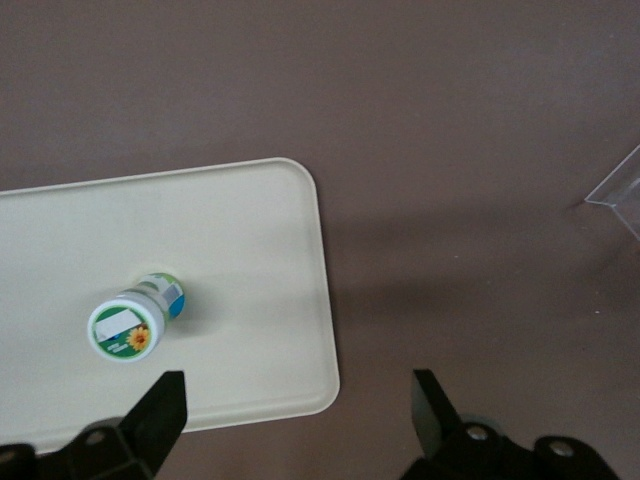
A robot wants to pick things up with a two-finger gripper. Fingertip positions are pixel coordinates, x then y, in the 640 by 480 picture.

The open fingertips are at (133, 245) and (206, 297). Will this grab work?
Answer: No

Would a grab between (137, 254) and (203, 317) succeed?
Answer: No

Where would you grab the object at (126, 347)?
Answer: [[103, 286], [171, 347]]

